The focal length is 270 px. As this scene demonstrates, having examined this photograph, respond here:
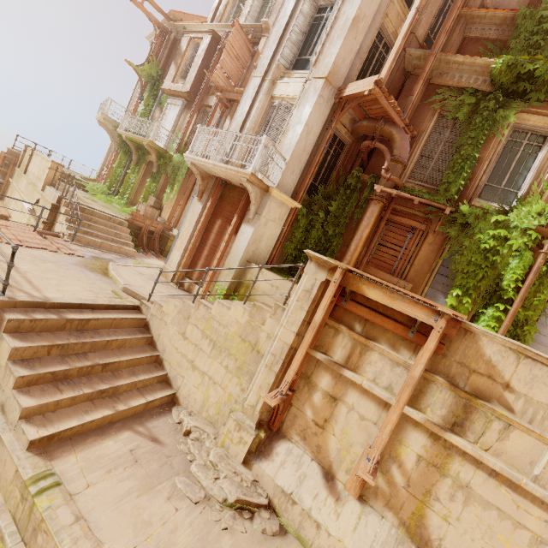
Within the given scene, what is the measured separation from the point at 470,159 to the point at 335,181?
14.4ft

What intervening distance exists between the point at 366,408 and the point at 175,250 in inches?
343

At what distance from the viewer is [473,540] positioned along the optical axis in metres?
4.02

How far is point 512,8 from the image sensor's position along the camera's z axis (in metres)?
12.9

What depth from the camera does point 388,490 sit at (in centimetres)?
456

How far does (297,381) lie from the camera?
5484mm

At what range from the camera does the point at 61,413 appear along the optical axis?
15.5 feet

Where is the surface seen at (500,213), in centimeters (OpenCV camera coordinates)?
(712, -190, 861)

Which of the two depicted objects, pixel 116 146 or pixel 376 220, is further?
pixel 116 146

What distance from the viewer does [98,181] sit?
23.1 m

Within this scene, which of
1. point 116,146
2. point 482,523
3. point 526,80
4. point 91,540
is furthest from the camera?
point 116,146

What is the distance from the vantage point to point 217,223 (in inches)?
408

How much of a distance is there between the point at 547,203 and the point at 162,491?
11794 millimetres

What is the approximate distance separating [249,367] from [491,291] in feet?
25.3

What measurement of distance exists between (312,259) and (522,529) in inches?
196

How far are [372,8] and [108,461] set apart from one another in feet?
45.1

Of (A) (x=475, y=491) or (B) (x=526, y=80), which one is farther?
(B) (x=526, y=80)

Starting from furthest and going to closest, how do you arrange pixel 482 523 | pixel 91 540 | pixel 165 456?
pixel 165 456
pixel 482 523
pixel 91 540

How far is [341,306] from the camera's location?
5.28 metres

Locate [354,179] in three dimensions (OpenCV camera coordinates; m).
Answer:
(2.92, -3.41, 9.88)

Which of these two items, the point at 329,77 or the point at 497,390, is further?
the point at 329,77

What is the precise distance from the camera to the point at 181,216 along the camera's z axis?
639 inches

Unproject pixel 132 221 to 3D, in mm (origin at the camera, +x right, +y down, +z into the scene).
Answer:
(-7241, -2691, 14000)
